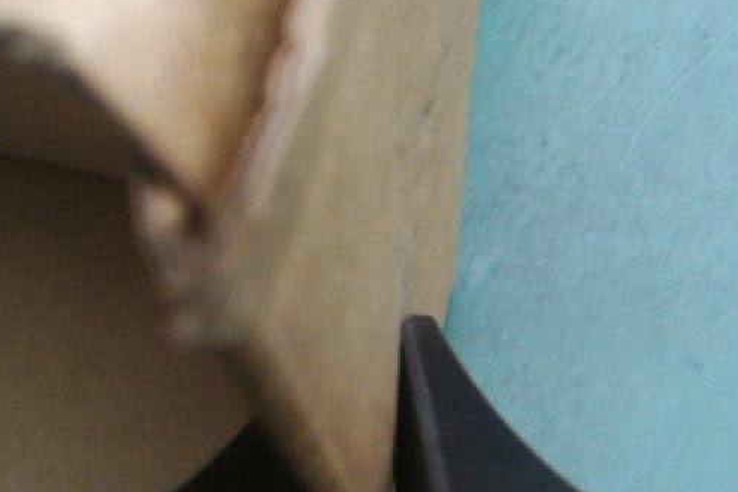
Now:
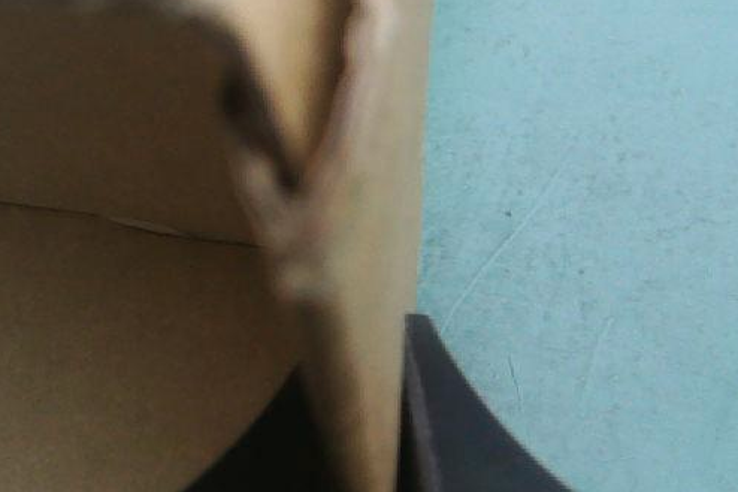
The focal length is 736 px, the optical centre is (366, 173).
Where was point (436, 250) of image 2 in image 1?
[633, 63]
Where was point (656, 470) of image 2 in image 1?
out of view
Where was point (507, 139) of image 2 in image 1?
out of view
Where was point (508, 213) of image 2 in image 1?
[704, 35]
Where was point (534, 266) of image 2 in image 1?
[730, 81]
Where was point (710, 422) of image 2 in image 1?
out of view
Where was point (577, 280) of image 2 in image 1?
out of view
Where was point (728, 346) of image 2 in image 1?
out of view
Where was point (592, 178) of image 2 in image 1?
out of view
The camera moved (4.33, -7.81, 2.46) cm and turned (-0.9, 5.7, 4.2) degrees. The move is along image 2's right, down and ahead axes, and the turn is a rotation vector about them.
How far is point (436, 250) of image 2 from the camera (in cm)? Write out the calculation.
Same point in image 1: (633, 63)
Lens distortion: small
Without the rotation = (633, 63) rotated by (0.9, -5.7, -4.2) degrees = (545, 38)
Disparity in y = 38 - 250 = -212 px
Pixels from centre = 38 - 173 = -135 px
Depth = (focal length × move down - pixels from centre × move ahead) / disparity = (736 × (-7.81) - (-135) × 2.46) / (-212) = (-5748.16 - (-332.1)) / (-212) = -5416.06 / (-212) = 25.5 cm
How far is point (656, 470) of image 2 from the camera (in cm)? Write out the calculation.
Same point in image 1: out of view, so can't triangulate
Depth ≈ 22.5 cm
